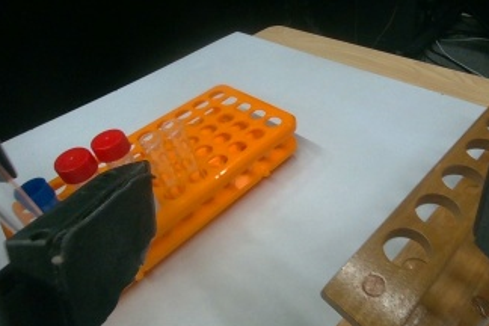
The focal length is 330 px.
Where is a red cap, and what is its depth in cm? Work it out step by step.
Pixel: (110, 144)
Opposite edges: (95, 154), (126, 136)
Apparent span = √((126 − 95)² + (154 − 136)²) = 36 px
Physical span ≈ 2.1 cm
Distance from the camera = focal length × physical span ÷ apparent span = 330 × 2.1 ÷ 36 = 19.2 cm
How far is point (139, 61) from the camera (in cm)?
109.3
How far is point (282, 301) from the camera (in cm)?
23.5
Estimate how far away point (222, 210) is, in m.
0.288
